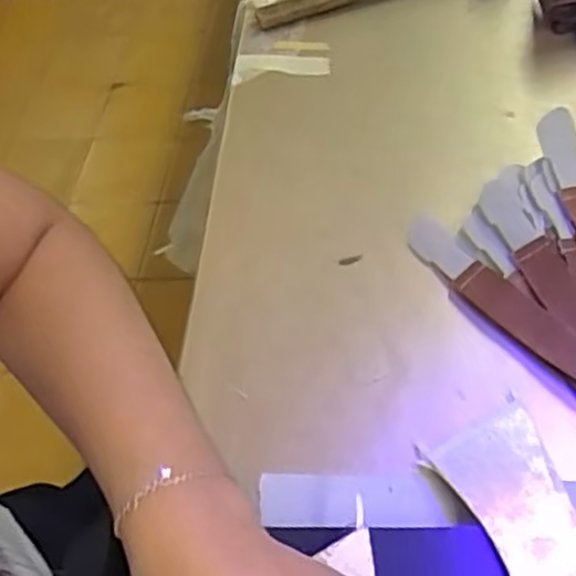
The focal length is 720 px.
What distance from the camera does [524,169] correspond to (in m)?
0.473

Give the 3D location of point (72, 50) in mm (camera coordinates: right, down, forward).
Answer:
(-525, -585, 1768)

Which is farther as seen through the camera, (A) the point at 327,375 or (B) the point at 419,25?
(B) the point at 419,25

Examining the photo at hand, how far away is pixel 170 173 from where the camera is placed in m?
1.603

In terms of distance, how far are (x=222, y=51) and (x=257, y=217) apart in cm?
128.2

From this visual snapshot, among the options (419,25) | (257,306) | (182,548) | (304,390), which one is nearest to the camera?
(182,548)

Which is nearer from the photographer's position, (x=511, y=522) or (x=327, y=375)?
(x=511, y=522)

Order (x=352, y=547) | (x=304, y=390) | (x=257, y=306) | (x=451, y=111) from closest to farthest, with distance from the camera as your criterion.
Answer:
(x=352, y=547)
(x=304, y=390)
(x=257, y=306)
(x=451, y=111)

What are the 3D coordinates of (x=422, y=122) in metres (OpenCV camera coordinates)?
(0.109, -0.134, 0.566)

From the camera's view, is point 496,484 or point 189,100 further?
point 189,100

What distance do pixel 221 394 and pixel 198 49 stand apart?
4.713ft

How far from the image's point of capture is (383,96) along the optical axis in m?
0.587

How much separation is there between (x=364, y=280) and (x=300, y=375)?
0.083 m

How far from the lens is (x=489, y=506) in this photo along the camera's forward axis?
0.365 m

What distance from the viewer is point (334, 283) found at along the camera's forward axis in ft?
1.611

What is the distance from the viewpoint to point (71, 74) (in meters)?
1.733

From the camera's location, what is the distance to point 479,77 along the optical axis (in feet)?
1.936

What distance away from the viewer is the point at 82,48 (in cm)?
176.9

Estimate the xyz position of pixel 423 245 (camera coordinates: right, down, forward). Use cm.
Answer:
(9.4, -3.0, 48.9)

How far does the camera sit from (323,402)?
0.435 metres

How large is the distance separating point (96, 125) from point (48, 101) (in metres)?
0.134

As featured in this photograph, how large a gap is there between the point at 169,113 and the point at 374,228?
1.256m

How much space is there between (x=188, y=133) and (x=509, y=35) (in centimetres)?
108.1
